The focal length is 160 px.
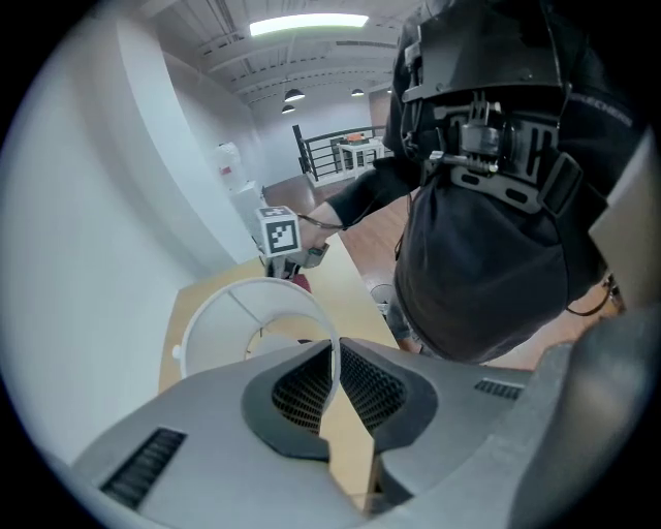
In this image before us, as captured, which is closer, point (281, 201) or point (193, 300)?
point (193, 300)

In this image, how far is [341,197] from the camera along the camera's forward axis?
314 mm

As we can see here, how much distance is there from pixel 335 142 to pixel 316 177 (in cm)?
87.3

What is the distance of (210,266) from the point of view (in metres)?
1.051

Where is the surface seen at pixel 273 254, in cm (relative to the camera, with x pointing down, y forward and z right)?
(-1.2, 26.3, -10.1)

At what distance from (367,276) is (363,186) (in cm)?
130.7

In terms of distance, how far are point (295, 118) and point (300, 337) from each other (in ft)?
17.046

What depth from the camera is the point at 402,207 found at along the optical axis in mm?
2218

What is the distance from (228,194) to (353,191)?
5.379ft

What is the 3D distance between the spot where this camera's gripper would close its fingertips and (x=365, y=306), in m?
0.412

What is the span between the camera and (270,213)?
10.39 inches

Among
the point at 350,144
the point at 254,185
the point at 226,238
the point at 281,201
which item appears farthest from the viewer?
the point at 281,201

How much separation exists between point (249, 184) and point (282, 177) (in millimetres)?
3245

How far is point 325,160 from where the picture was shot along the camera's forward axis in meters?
3.160

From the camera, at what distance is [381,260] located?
5.367ft

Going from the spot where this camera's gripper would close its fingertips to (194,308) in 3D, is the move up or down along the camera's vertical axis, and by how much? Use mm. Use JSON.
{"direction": "down", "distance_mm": 183}

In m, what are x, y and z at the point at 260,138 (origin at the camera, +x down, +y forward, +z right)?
(-3.382, 3.422, -1.935)

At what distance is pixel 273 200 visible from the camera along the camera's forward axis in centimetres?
329.9

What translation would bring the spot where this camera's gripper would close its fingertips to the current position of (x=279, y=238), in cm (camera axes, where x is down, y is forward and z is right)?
(-9.4, 15.2, -9.8)

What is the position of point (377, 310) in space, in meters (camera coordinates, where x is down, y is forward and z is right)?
(0.159, 0.479, 0.150)

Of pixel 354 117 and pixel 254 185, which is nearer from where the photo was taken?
pixel 254 185

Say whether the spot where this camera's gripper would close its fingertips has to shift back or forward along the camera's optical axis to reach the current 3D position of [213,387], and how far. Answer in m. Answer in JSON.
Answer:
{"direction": "back", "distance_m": 0.068}

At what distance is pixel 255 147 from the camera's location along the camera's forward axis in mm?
3336

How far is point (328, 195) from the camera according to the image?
288.4cm

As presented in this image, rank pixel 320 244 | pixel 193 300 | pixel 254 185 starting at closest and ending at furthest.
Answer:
pixel 320 244, pixel 193 300, pixel 254 185

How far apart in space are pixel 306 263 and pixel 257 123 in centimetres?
515.3

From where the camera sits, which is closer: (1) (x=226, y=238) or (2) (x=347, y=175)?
(1) (x=226, y=238)
